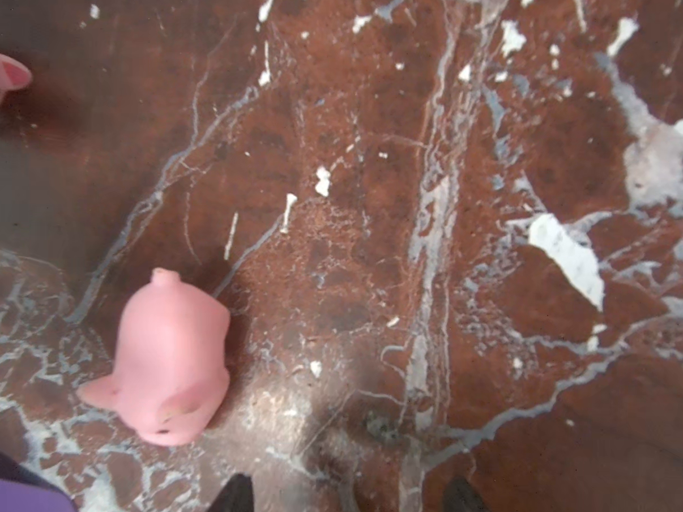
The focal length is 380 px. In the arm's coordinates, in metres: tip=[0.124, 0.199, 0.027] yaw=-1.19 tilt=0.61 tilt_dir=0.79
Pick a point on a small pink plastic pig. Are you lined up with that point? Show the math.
Small pink plastic pig: at (165, 388)
Going straight down, the gripper lands at: (357, 460)
Error right in the image ≈ -0.048 m
Error up in the image ≈ 0.022 m
Image right, in the arm's axes = (cos(yaw), sin(yaw)) = (cos(-1.19), sin(-1.19)) = (0.372, -0.928)
Image up, in the arm's axes = (-sin(yaw), cos(yaw)) = (0.928, 0.372)
Move = error right * image right + error up * image up = -0.048 * (0.372, -0.928) + 0.022 * (0.928, 0.372) = (0.003, 0.053) m
New position = tip + move = (0.124, 0.199) + (0.003, 0.053) = (0.127, 0.252) m
Distance to move = sqrt(0.003^2 + 0.053^2) = 0.053 m
Lined up (within 0.02 m)? 0.053 >= 0.02, so no
